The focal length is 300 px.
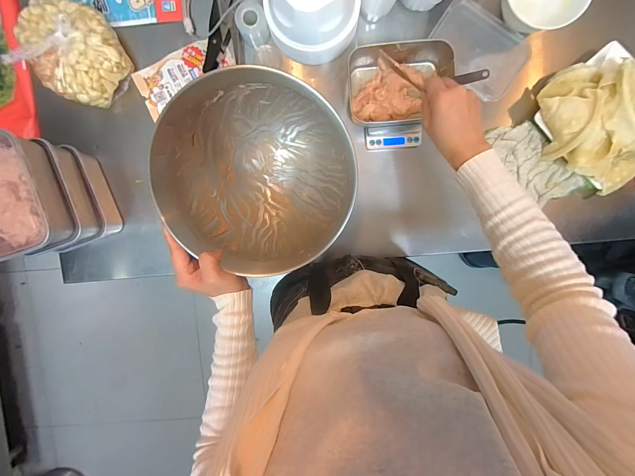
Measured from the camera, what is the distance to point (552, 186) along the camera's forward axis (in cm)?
57.8

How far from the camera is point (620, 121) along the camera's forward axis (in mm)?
508

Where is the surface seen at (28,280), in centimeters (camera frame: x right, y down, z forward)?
(-141.2, 20.8, 146.1)

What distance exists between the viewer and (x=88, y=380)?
1.65m

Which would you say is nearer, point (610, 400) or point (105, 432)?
point (610, 400)

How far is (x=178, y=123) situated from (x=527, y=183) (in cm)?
62.4

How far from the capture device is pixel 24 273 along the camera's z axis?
1446 millimetres

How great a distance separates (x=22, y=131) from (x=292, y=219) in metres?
0.63

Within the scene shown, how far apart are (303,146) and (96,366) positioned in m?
1.86

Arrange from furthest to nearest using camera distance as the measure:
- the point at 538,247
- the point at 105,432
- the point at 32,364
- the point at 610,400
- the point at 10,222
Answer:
the point at 105,432, the point at 32,364, the point at 10,222, the point at 538,247, the point at 610,400

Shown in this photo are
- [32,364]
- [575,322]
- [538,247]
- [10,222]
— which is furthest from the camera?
[32,364]

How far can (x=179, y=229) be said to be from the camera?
389mm

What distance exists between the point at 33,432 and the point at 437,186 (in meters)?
2.31

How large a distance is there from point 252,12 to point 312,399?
24.58 inches

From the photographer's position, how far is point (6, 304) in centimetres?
148.1

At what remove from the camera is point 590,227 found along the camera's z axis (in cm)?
59.6

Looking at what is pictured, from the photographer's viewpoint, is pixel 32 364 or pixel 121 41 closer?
pixel 121 41

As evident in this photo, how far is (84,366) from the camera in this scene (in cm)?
162.0

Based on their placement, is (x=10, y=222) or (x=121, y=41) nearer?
(x=10, y=222)

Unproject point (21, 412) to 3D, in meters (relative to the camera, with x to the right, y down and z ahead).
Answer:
(-1.541, 0.907, 1.556)

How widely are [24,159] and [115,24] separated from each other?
0.34 meters

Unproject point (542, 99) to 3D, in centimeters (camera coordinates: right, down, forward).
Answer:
(40.7, -25.2, 54.2)

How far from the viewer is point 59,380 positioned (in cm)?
158.3
